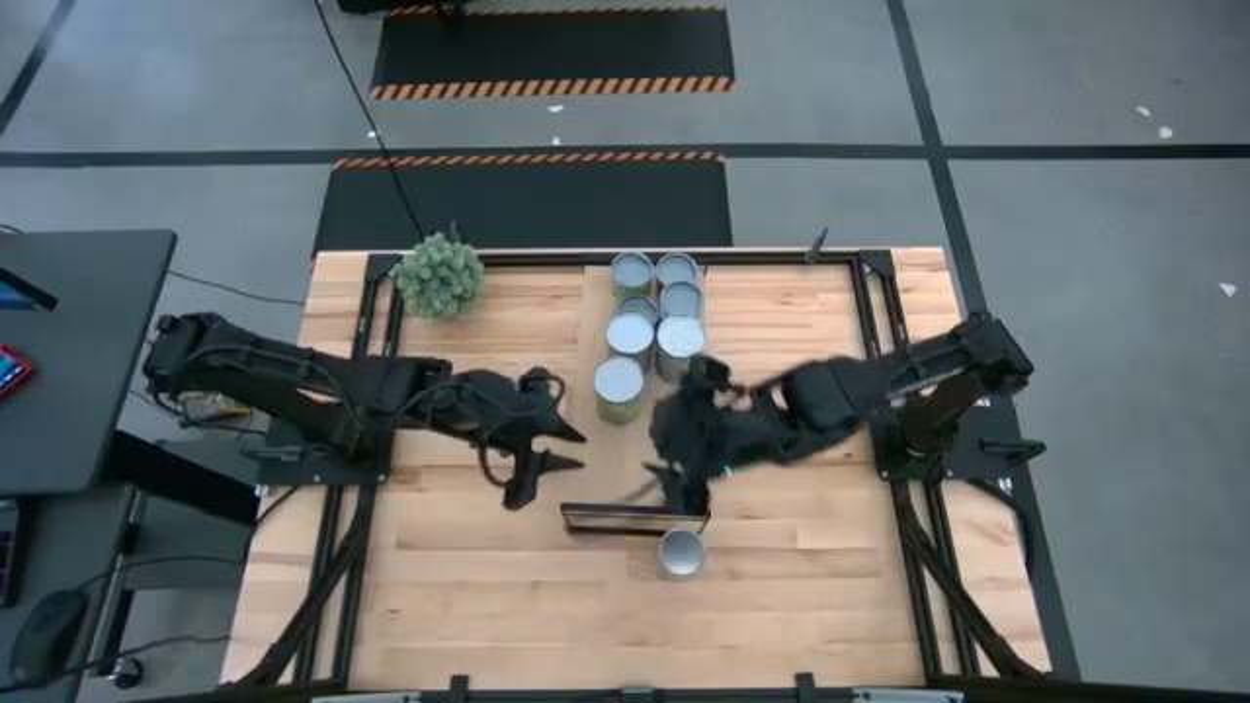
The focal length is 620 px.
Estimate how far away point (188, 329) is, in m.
0.700
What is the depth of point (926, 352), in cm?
60.0
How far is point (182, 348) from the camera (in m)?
0.692
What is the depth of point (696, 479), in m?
0.684
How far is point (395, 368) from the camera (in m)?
0.693
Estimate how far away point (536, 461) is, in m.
0.747
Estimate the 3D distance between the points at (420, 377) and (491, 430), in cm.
10.0
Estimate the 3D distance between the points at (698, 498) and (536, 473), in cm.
19.1
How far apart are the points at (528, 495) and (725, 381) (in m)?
0.261
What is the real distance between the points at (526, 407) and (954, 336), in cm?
45.9
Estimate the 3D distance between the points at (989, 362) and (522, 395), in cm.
49.6
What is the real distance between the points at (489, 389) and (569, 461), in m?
0.177
